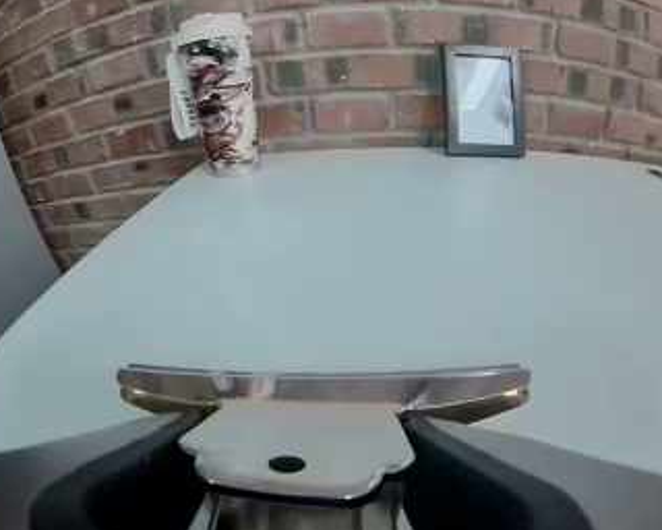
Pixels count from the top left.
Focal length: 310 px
<question>Give me the range from the camera to the pale worktop located at (512, 266). In meters, please. No need to be exact. Just the number.</question>
<answer>0.19</answer>
<question>What's the depth of point (65, 152) in this frame, in meters? No need to be exact. Just the number.</question>
<answer>0.44</answer>
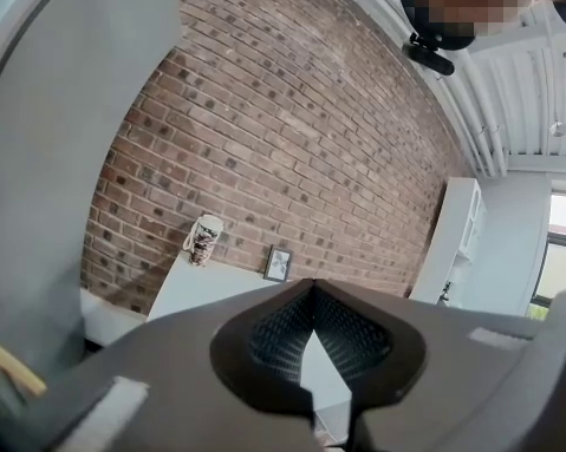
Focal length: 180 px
<question>Give me the range from the camera to point (287, 137). In meters, please. No need to be exact. Just the number.</question>
<answer>0.70</answer>
<question>What's the depth of point (460, 277) in this frame, in meters? No need to be exact. Just the number.</question>
<answer>1.36</answer>
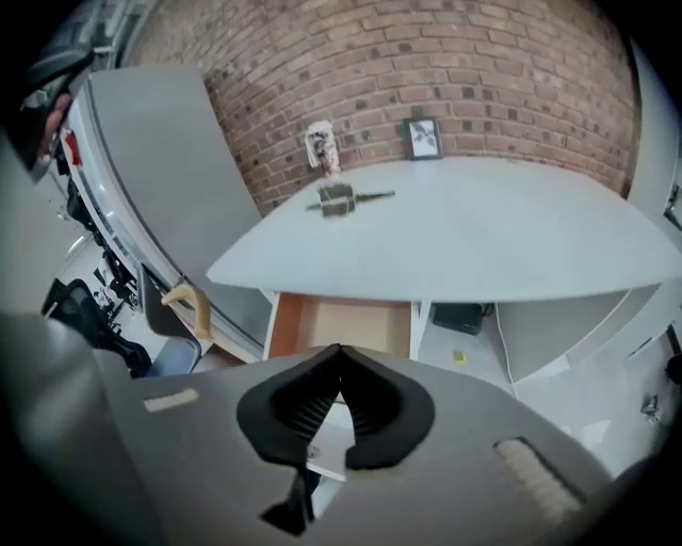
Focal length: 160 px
<question>Give me the range from the camera to the open drawer located at (343, 326). In meters, please. No need to be exact. Just the number.</question>
<answer>0.36</answer>
<question>What's the depth of point (319, 231) in this frame, in meters? No need to be exact. Just the number.</question>
<answer>0.23</answer>
